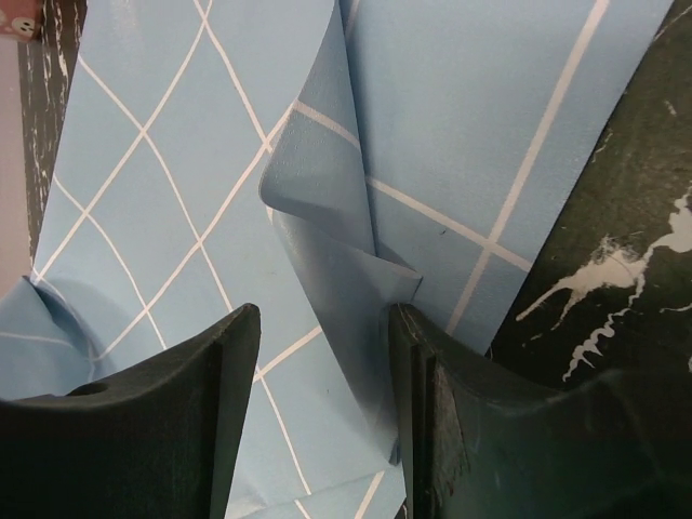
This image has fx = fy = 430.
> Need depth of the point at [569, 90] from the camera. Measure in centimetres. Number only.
10.8
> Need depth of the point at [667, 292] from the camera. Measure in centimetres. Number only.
9.9
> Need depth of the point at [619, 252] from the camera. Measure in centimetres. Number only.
10.5
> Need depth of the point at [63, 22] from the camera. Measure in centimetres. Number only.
37.1
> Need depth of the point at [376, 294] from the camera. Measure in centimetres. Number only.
14.9
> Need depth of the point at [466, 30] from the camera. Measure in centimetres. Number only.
12.4
